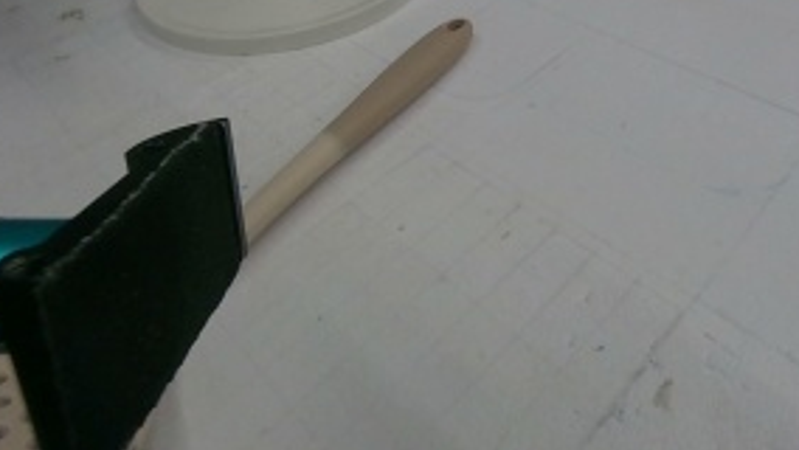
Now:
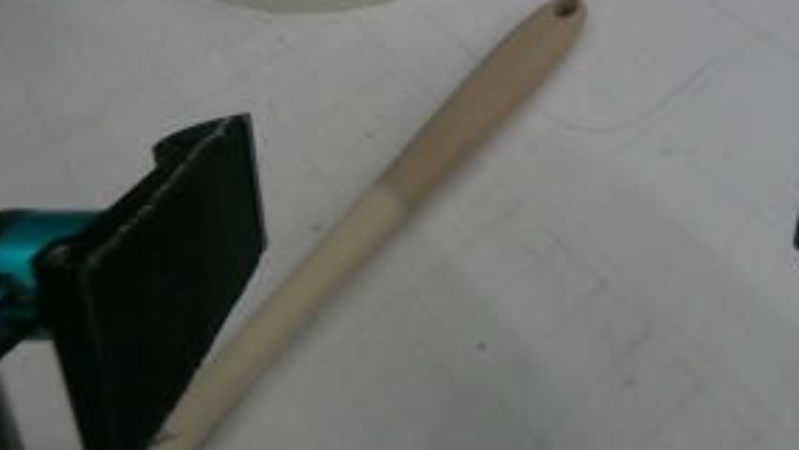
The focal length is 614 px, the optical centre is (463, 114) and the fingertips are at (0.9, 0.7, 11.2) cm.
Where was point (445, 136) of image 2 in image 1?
[371, 105]
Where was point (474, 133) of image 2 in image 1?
[392, 103]
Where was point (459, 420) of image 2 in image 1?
[386, 269]
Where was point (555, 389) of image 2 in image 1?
[453, 244]
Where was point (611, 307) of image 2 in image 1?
[493, 195]
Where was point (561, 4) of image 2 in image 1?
[452, 23]
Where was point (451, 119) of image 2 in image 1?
[375, 94]
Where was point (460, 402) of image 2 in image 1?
[386, 259]
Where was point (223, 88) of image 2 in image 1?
[209, 103]
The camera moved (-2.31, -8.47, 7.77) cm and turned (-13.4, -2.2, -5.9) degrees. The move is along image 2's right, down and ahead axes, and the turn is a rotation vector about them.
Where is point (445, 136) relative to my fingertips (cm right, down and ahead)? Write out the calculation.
In image 1: (371, 105)
Lens distortion: small
With the camera's turn undone = (371, 105) rotated by (13.4, 2.2, 5.9) degrees = (401, -50)
Parallax in y = -50 - 136 = -186 px
Pixels from centre = -50 - 114 = -164 px
Depth = (focal length * move down - pixels from centre * move ahead) / parallax = (614 * (-8.47) - (-164) * 7.77) / (-186) = (-5200.58 - (-1274.28)) / (-186) = -3926.3 / (-186) = 21.1 cm
Right of the camera = (x - centre x) * depth / focal length = (445 - 463) * 21.1 / 614 = -0.6 cm
Down from the camera = (y - centre y) * depth / focal length = (136 - 114) * 21.1 / 614 = 0.8 cm
From the fingertips = (right, down, depth) - fingertips = (-0.6, 0.8, 21.1) - (0.9, 0.7, 11.2) = (-1.5, 0.1, 9.9) cm
If I closed now, would that point be between the fingertips? no
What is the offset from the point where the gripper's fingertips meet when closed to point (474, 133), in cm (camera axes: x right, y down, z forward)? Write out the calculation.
In image 1: (392, 103)
Lens distortion: small
With the camera's turn undone = (392, 103) rotated by (13.4, 2.2, 5.9) degrees = (423, -50)
Parallax in y = -50 - 133 = -183 px
Pixels from centre = -50 - 114 = -164 px
Depth = (focal length * move down - pixels from centre * move ahead) / parallax = (614 * (-8.47) - (-164) * 7.77) / (-183) = (-5200.58 - (-1274.28)) / (-183) = -3926.3 / (-183) = 21.5 cm
Right of the camera = (x - centre x) * depth / focal length = (474 - 463) * 21.5 / 614 = 0.4 cm
Down from the camera = (y - centre y) * depth / focal length = (133 - 114) * 21.5 / 614 = 0.7 cm
From the fingertips = (right, down, depth) - fingertips = (0.4, 0.7, 21.5) - (0.9, 0.7, 11.2) = (-0.5, 0.0, 10.3) cm
If I closed now, would that point be between the fingertips? no
